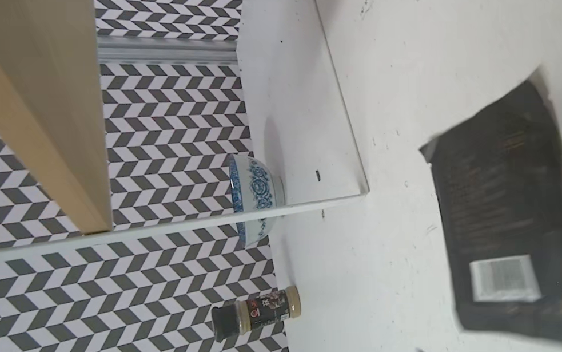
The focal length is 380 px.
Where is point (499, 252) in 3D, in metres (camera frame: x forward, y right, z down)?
(0.142, 0.090, 0.030)

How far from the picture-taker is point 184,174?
2.384 ft

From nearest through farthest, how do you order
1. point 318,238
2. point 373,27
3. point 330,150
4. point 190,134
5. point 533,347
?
point 533,347 → point 373,27 → point 330,150 → point 318,238 → point 190,134

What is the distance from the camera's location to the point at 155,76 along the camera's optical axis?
29.62 inches

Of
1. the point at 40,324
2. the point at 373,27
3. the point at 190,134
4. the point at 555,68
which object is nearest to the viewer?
the point at 555,68

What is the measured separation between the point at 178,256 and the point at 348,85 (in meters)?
0.51

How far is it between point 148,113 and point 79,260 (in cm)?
24.0

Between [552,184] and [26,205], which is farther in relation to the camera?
[26,205]

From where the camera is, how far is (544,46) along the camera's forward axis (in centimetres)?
11.3

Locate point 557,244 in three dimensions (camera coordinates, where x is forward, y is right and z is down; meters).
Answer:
(0.115, 0.096, 0.023)

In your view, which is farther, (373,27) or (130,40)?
(130,40)

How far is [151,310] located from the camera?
2.188 ft

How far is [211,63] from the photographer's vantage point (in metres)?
0.77

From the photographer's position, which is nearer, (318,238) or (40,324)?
(318,238)

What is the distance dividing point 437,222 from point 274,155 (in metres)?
0.35

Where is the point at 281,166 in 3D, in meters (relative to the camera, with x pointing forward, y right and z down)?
(0.479, 0.006, -0.010)

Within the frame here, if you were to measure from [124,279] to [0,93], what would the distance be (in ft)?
1.93

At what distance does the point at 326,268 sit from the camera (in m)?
0.36

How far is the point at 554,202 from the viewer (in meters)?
0.11

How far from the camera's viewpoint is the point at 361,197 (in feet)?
0.88

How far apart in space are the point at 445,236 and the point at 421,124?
0.06m

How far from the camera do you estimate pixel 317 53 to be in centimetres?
31.9

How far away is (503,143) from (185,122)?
2.172 feet
